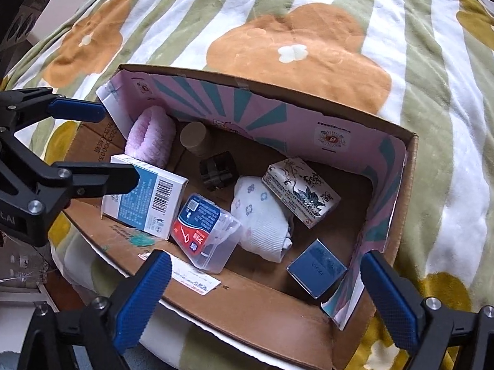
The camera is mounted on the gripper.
To reach the black jar, the small dark blue box at (317, 266) would have to move horizontally in the image, toward the left.
Pushing the open cardboard box at (286, 316) to the tan round lid moves it, in depth from the camera, farther
As the camera sees it, getting the red label at (202, 235) to the tan round lid at (195, 138) takes a move of 25 millimetres left, 89 millimetres up and 61 millimetres forward.
Carrying the patterned box at (302, 189) to the black jar means a horizontal move to the left in the frame.
In this picture, the tan round lid is positioned, with respect to the open cardboard box at (286, 316), to the left.
Going from the small dark blue box at (317, 266) to the pink fluffy slipper at (148, 137) in camera left/right, up/down and forward/back terms: 166 millimetres left, 117 millimetres up and 49 millimetres forward.
